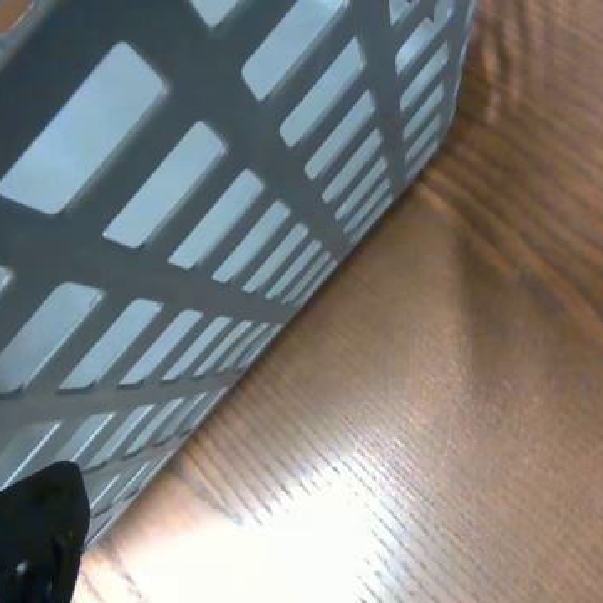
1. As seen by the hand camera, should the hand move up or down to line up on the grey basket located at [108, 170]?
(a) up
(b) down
(a) up
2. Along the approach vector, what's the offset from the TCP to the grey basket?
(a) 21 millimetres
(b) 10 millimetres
(b) 10 millimetres
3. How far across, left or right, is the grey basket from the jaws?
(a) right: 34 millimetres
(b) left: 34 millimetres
(b) left: 34 millimetres
